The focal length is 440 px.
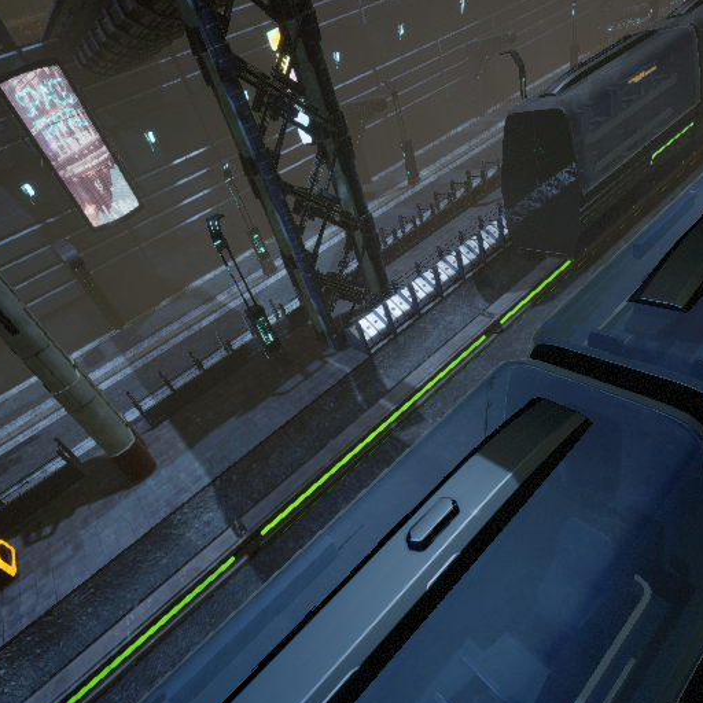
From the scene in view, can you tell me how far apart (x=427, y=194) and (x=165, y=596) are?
71.9 ft

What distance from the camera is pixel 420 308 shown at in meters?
15.3

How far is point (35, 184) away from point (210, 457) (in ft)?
52.0

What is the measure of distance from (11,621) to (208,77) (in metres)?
14.1

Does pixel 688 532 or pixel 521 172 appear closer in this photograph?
pixel 688 532

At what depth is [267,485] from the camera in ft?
40.5

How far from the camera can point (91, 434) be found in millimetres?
11573

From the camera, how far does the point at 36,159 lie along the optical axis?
1859 centimetres

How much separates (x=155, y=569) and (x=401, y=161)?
94.6 feet

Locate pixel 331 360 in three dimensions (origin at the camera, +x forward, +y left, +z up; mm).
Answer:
(14715, 694, -296)

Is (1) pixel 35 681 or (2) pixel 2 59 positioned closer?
(1) pixel 35 681

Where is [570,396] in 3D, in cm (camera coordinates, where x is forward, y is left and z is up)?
(501, -244, -50)

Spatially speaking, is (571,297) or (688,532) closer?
(688,532)

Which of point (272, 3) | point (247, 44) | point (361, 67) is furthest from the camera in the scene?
point (361, 67)

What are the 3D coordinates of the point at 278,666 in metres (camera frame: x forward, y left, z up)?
(3.07, 0.52, -2.19)

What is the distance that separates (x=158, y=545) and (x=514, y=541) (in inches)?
377

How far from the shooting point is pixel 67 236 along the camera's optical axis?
66.4 feet

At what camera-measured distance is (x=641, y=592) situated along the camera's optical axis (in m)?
4.31

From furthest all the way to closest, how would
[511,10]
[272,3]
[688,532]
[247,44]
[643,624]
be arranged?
[511,10]
[247,44]
[272,3]
[643,624]
[688,532]

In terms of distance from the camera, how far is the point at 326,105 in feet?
39.7

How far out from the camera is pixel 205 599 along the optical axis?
409 inches

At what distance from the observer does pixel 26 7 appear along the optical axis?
84.5 ft

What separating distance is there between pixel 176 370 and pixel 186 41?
16.1 meters
